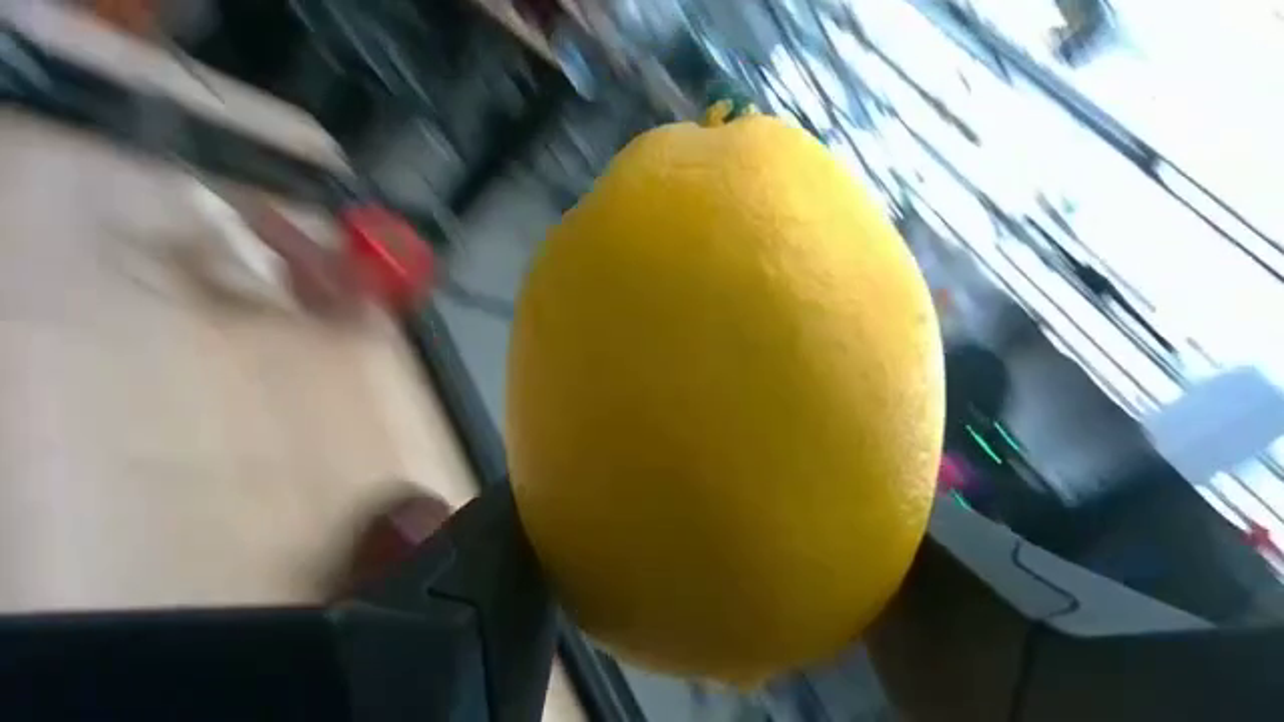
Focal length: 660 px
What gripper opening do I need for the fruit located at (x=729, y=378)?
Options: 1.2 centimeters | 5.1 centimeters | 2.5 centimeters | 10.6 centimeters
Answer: 5.1 centimeters
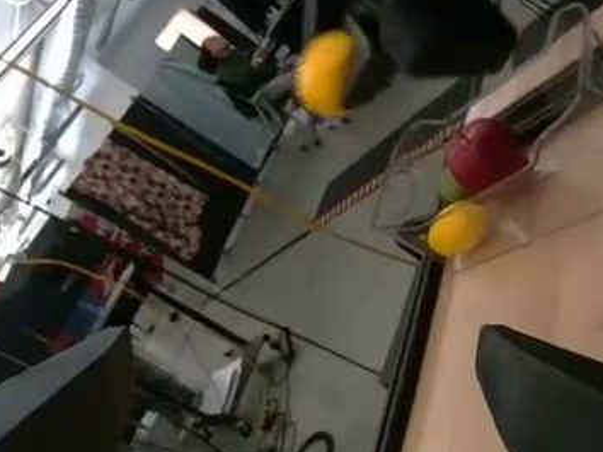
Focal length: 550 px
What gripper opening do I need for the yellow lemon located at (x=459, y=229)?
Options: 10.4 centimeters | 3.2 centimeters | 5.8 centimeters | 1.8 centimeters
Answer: 5.8 centimeters
